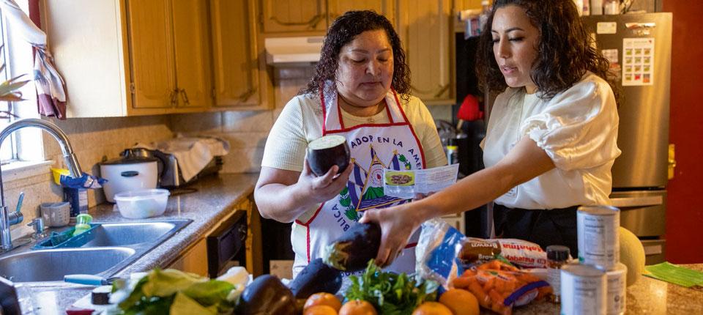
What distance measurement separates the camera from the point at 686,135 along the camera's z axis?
3355 mm

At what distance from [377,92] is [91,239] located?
4.19 feet

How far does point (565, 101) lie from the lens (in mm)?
1373

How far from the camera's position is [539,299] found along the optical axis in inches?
46.7

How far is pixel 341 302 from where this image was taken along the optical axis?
1.14 metres

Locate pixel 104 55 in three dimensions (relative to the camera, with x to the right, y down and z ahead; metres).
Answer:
(-0.99, -0.41, 2.34)

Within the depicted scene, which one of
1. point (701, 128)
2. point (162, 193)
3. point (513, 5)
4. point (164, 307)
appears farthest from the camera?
point (701, 128)

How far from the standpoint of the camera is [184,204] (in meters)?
2.73

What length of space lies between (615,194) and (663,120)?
0.43 m

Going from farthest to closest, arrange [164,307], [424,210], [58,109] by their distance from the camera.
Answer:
[58,109]
[424,210]
[164,307]

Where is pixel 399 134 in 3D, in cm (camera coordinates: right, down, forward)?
(13, -6, 163)

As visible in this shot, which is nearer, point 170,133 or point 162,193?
point 162,193

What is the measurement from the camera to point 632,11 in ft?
10.1

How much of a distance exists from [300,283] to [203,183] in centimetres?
247

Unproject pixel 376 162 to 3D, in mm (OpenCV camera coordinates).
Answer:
(67, 13, 1600)

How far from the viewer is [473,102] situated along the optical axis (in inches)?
134

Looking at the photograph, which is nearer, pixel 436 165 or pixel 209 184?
pixel 436 165

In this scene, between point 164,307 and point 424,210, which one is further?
point 424,210

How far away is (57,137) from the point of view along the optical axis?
169 centimetres

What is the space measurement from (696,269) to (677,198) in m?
2.24

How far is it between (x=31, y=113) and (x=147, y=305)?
1.64m

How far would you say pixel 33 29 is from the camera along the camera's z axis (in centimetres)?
207

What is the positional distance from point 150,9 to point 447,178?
1874 millimetres
